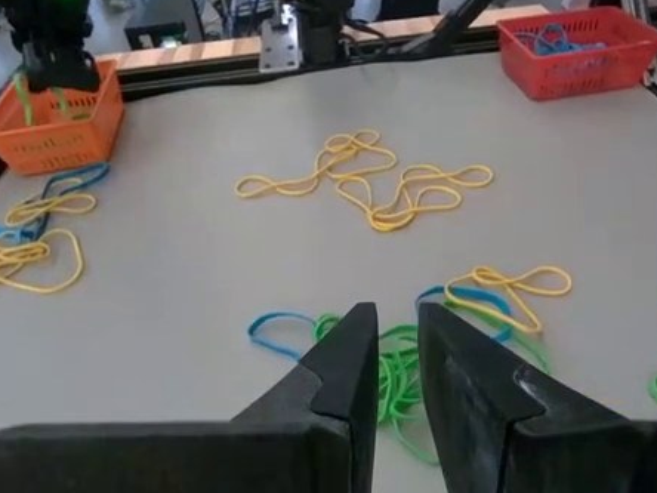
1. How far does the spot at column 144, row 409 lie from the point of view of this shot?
~11.9in
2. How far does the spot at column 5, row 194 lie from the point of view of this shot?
~19.4in
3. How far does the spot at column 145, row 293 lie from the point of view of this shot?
~14.7in
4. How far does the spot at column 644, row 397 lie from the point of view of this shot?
~10.6in
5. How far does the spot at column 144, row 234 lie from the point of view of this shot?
~16.8in
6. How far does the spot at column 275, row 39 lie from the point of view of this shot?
~26.3in
